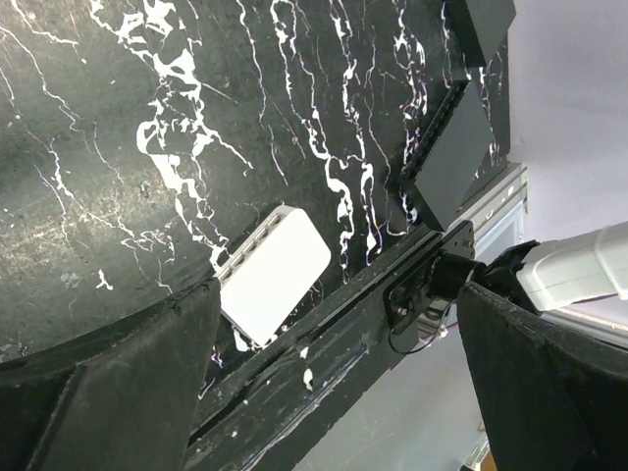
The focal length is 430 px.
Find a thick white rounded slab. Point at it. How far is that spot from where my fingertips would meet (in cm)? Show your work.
Where the fingertips would meet: at (336, 290), depth ≈ 14.9 cm
Thick white rounded slab: at (274, 275), depth ≈ 34.9 cm
Ahead = object depth - fingertip depth = 34.9 - 14.9 = 20.0 cm
Right of the fingertips ≈ -5.4 cm
Down from the fingertips ≈ 1.1 cm
Total distance = √(ahead² + right² + down²) = √(20.0² + (-5.4)² + 1.1²) = 20.7 cm
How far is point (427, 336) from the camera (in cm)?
59.9
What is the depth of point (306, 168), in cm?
37.9
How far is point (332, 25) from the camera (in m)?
0.367
